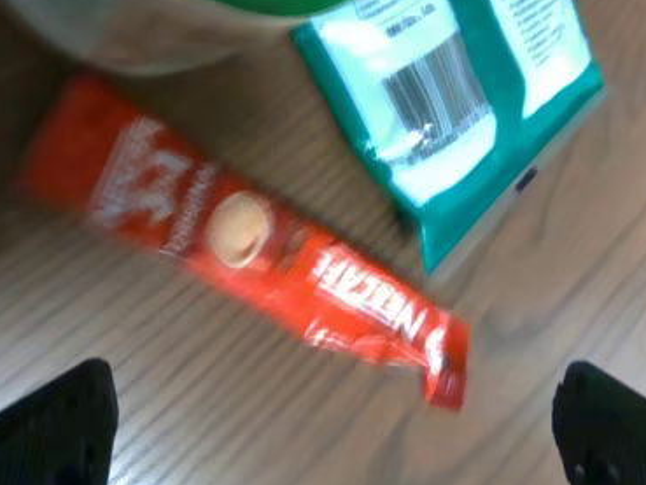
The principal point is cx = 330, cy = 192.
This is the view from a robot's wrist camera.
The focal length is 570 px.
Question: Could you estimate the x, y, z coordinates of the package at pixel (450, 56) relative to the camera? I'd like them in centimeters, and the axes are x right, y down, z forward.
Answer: 4.0, -4.6, 19.3

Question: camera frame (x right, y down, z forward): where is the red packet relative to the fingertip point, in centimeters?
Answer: -4.9, -3.9, 3.6

